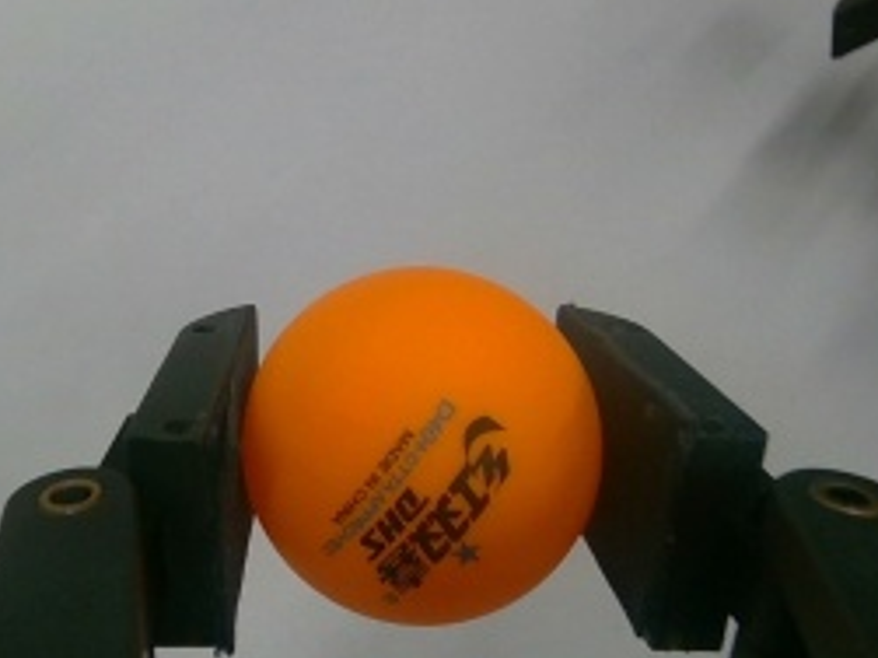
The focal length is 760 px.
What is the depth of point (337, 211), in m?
0.267
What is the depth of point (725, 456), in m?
0.074
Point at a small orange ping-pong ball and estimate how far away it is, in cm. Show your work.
Position in the image: (425, 425)
Edges: (263, 525), (579, 367)
Apparent size = √((579 - 263)² + (525 - 367)²) = 353 px
Actual size ≈ 4.1 cm
Depth = focal length × actual size / apparent size = 760 × 4.1 / 353 = 8.8 cm
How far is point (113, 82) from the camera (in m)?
0.272
